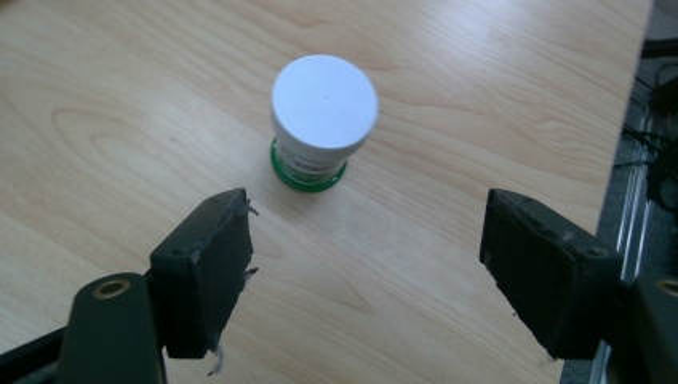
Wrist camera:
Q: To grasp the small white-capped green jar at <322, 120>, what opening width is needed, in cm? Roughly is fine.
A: ~4 centimeters
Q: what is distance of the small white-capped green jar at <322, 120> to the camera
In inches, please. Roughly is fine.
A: ~5 inches
